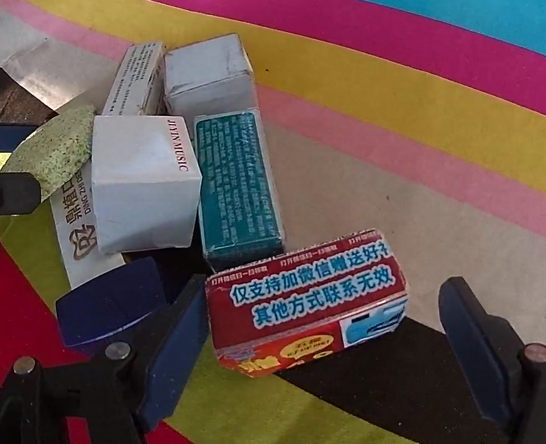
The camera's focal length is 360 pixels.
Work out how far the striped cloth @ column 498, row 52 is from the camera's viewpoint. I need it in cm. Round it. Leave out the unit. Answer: 16
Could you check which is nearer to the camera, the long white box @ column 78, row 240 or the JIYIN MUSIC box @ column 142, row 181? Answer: JIYIN MUSIC box
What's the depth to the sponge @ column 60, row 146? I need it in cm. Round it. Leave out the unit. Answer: 15
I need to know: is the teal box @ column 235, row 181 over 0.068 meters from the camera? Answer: Yes
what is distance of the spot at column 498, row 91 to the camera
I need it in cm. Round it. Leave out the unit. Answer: 16
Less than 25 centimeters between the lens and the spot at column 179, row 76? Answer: Yes
